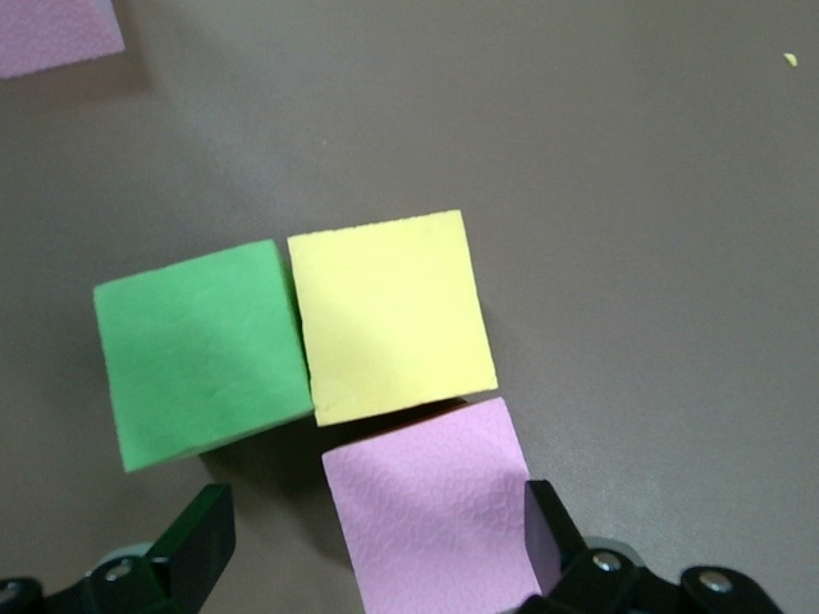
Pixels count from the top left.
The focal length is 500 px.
**Question:** The arm sets a ruler down so it separates the pink block at (44, 32) from the green block at (200, 333). Which side of the ruler is the green block at (200, 333) on in the image, left or right?
**Answer:** Right

**Question:** If a scanner bar swept this photo starting at its right side, which would it pass over sooner, the pink block at (44, 32) or the yellow block at (388, 293)?
**Answer:** The yellow block

**Question:** Moving sideways, through which edge could the green block at (200, 333) leave the frame only after the longer trip: right or left?
**Answer:** Right

**Question:** In a y-up frame laid over the photo, is the y component of the offset vector from the pink block at (44, 32) toward the green block at (200, 333) negative or positive?
**Answer:** Negative

